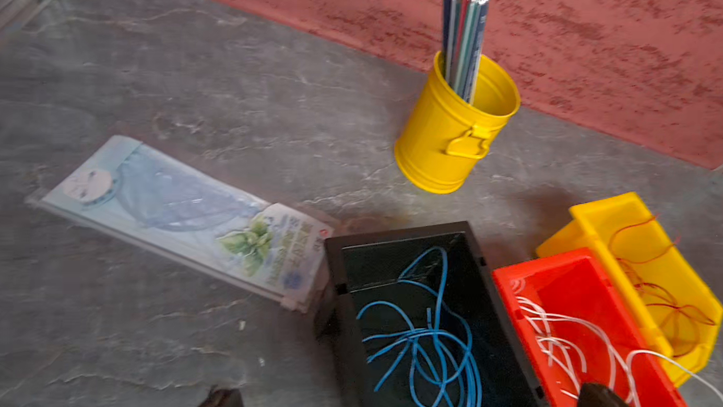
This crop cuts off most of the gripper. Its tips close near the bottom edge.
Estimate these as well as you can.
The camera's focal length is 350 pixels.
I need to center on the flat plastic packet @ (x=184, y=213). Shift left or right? Left
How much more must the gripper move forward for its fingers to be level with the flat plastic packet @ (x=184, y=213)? 0.186 m
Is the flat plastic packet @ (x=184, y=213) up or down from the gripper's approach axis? Down
